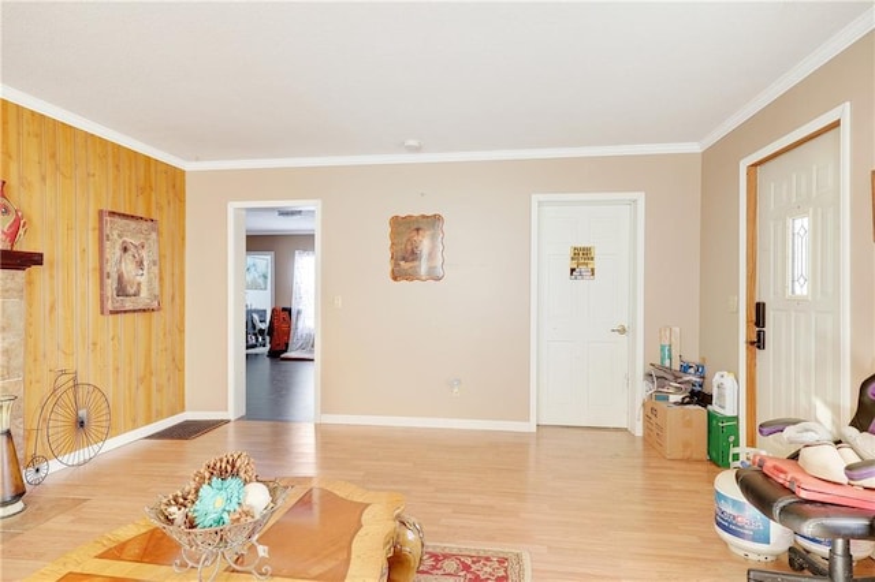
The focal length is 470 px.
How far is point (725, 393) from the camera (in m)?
3.38
